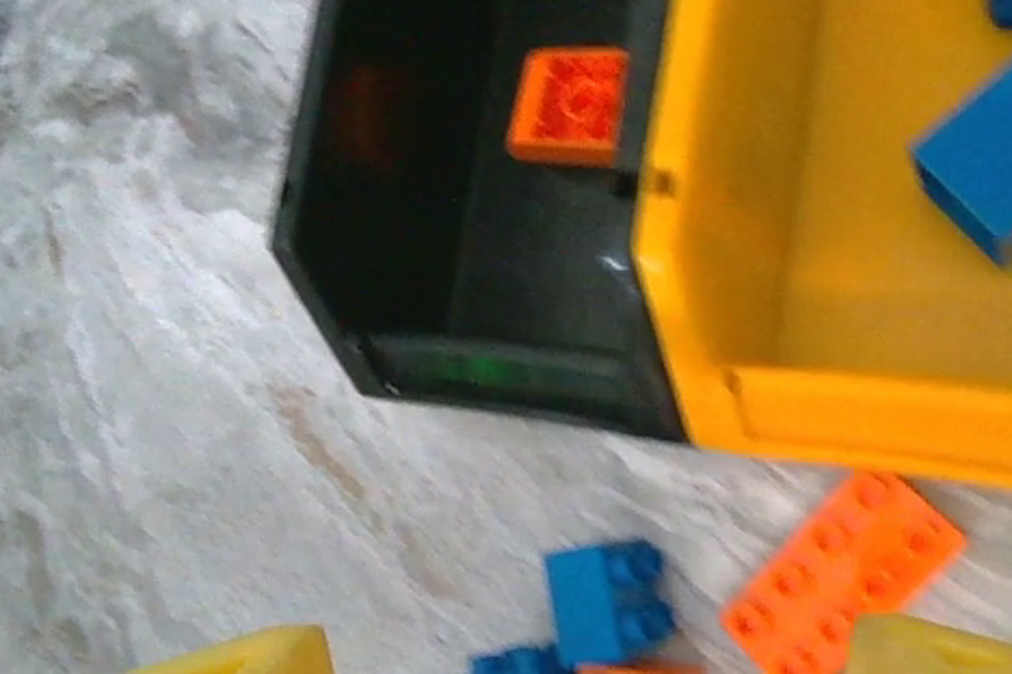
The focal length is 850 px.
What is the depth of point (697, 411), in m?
0.21
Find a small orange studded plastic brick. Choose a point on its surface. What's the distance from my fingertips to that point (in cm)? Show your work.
Where the fingertips would meet: at (589, 661), depth: about 9.3 cm
Small orange studded plastic brick: at (872, 545), depth: about 21.8 cm
Ahead = object depth - fingertip depth = 21.8 - 9.3 = 12.5 cm
Right of the fingertips: about 7.5 cm
Down from the fingertips: about 1.7 cm
Distance = sqrt(ahead^2 + right^2 + down^2) = sqrt(12.5^2 + 7.5^2 + 1.7^2) = 14.7 cm
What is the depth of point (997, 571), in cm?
21.2
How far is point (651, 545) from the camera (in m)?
0.25
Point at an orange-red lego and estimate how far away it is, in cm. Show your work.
Location: (565, 119)
Edge pixels: (561, 162), (572, 48)
Span in the image = sqrt((572 - 561)^2 + (162 - 48)^2) = 115 px
Physical span: about 3.7 cm
Depth = focal length * physical span / span in the image = 850 * 3.7 / 115 = 27.3 cm
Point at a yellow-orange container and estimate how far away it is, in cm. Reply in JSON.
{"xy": [833, 325], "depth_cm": 23.7}
